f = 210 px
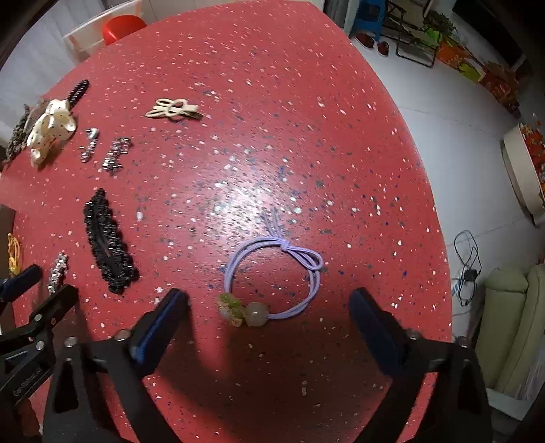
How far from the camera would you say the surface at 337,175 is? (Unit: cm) Approx. 12.7 cm
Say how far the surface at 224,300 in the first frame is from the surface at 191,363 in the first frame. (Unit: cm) Approx. 5.6 cm
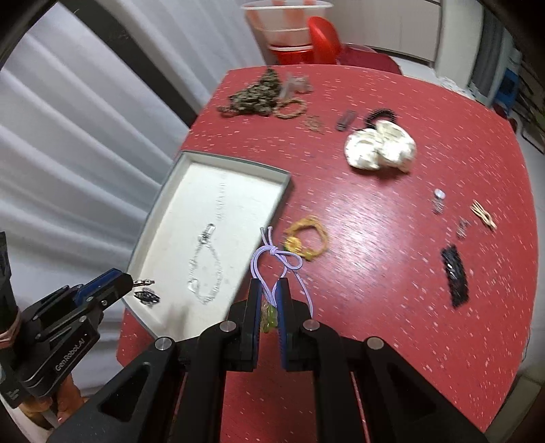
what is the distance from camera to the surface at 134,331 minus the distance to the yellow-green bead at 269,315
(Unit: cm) Approx. 18.0 cm
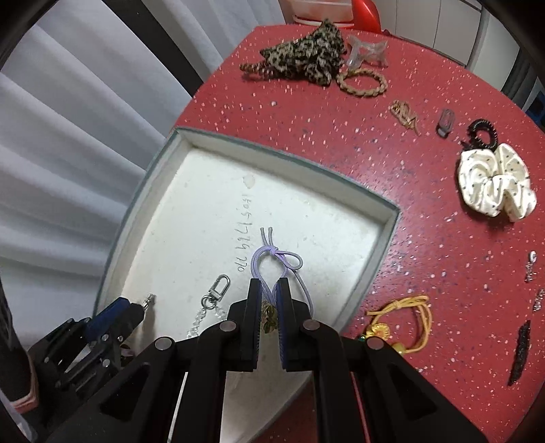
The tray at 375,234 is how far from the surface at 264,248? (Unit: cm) Approx. 8.4 cm
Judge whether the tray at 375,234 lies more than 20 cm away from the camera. No
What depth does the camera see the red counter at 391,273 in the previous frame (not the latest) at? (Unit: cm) Approx. 21.6 cm
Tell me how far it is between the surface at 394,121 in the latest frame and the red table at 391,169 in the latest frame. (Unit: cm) Approx. 5.8 cm
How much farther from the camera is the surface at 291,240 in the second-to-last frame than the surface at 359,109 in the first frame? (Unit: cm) 12.0 cm
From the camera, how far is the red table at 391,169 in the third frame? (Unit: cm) Approx. 14.8 cm
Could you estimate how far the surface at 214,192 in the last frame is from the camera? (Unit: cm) Approx. 18.4 cm
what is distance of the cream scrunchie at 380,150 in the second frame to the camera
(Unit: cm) Approx. 21.3 cm
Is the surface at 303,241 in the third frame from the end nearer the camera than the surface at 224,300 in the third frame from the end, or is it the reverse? The surface at 224,300 in the third frame from the end
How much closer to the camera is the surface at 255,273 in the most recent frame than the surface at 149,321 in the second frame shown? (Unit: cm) 12.9 cm
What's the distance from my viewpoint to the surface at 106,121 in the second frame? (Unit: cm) Approx. 31.8 cm
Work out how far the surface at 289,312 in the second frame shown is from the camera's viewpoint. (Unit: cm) Approx. 8.4 cm
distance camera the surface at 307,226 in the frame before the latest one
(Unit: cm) Approx. 26.4 cm
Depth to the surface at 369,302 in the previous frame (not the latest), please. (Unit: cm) Approx. 21.7 cm
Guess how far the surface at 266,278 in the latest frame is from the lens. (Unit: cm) Approx. 15.4 cm
